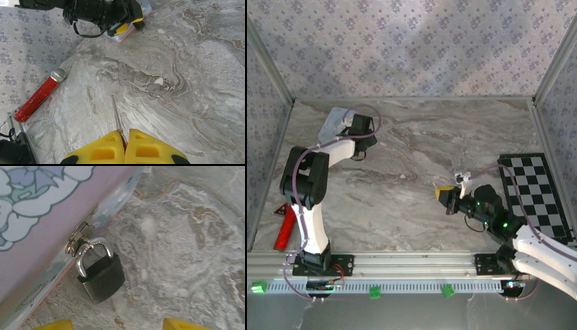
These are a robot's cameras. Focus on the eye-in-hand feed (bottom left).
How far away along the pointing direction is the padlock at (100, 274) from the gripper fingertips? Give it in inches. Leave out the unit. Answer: 1.1
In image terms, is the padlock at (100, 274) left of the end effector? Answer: Yes
